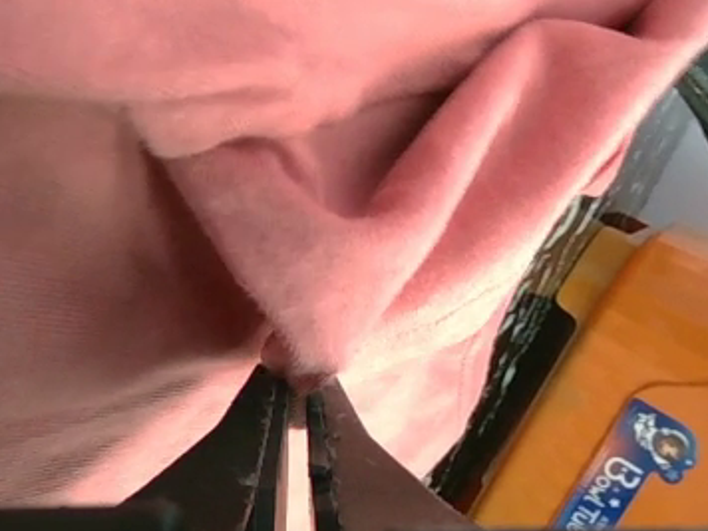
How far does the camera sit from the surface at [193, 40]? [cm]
8.9 cm
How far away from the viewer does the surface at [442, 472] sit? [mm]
453 mm
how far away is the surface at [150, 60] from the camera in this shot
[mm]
83 mm
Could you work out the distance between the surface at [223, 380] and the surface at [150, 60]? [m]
0.080 m
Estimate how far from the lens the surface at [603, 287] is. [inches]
17.9 in
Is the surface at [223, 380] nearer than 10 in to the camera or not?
Yes
